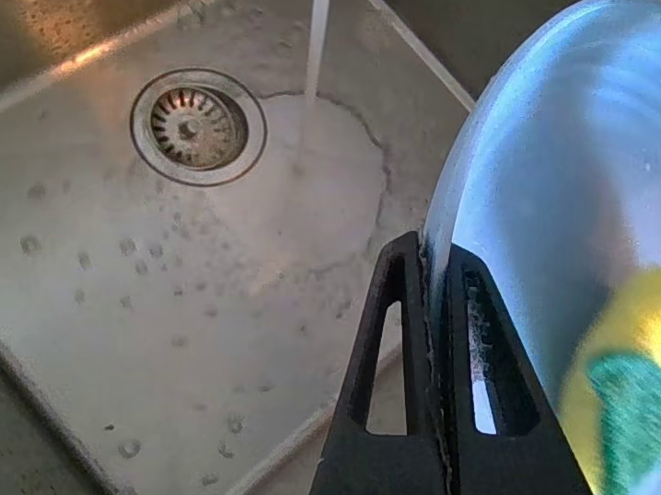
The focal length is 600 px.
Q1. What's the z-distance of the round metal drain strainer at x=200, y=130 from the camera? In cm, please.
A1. 52.5 cm.

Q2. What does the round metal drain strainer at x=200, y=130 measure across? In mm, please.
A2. 113 mm.

